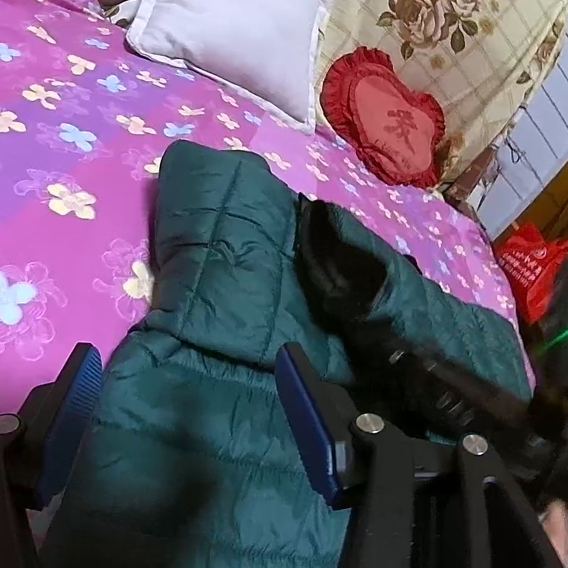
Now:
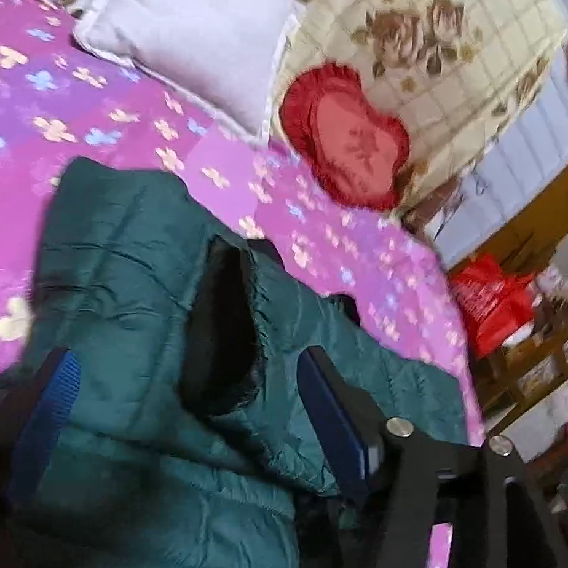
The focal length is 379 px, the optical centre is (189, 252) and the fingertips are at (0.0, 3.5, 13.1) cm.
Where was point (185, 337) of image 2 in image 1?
[296, 277]
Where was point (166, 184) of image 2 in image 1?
[253, 159]
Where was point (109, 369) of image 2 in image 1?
[238, 303]
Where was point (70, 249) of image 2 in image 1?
[187, 214]
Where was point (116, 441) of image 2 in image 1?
[248, 367]
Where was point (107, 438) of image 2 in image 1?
[240, 365]
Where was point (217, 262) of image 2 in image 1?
[307, 217]
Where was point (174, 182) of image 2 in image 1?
[257, 158]
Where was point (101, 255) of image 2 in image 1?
[216, 216]
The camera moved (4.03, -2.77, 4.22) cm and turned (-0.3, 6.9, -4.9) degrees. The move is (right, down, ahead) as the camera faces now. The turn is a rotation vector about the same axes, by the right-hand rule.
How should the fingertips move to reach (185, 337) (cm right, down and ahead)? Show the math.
In image 1: (296, 277)
Lens distortion: small
Corrected for the turn = (296, 277) rotated by (0.3, -6.9, 4.9) degrees = (246, 281)
Disparity in x = 246 - 185 = 61 px
Pixels from centre = 246 - 189 = 57 px
Depth = (focal length * move right - pixels from centre * move ahead) / disparity = (379 * 4.03 - 57 * 4.22) / 61 = (1527.37 - 240.54) / 61 = 1286.83 / 61 = 21.1 cm
Right of the camera = (x - centre x) * depth / focal length = (185 - 189) * 21.1 / 379 = -0.2 cm
Down from the camera = (y - centre y) * depth / focal length = (337 - 252) * 21.1 / 379 = 4.7 cm
Offset = (right, down, depth) - fingertips = (-0.2, 4.7, 21.1) - (0.0, 3.5, 13.1) = (-0.2, 1.2, 8.0) cm
Is that point where the fingertips would close? no
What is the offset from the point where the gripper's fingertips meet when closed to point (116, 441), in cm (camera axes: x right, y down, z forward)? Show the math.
In image 1: (248, 367)
Lens distortion: too large to triangulate
Depth by eye ≈ 17.3 cm
Right of the camera ≈ -3.7 cm
Down from the camera ≈ 9.6 cm
Offset = (right, down, depth) - fingertips = (-3.7, 9.6, 17.3) - (0.0, 3.5, 13.1) = (-3.7, 6.1, 4.2) cm
Is that point where the fingertips would close? no
